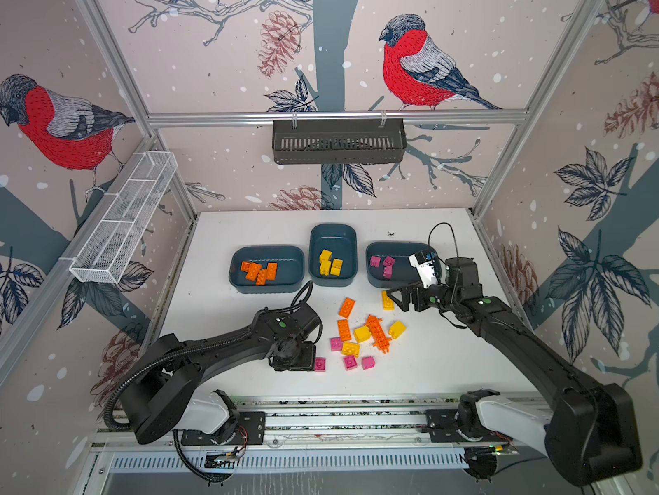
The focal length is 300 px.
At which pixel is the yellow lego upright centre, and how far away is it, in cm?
(337, 264), 105.4 cm
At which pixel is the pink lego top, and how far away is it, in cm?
(389, 261), 106.5 cm
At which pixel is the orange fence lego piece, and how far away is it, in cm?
(381, 340), 88.1 cm
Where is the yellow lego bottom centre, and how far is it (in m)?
(349, 349), 0.872 m
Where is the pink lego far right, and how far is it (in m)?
(368, 362), 0.840 m
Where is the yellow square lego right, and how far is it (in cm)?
(396, 329), 89.7 cm
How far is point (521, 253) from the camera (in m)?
1.012
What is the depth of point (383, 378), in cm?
83.4
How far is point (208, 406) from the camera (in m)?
0.567
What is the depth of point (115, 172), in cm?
86.1
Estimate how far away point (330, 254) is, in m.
1.084
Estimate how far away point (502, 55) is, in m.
0.852
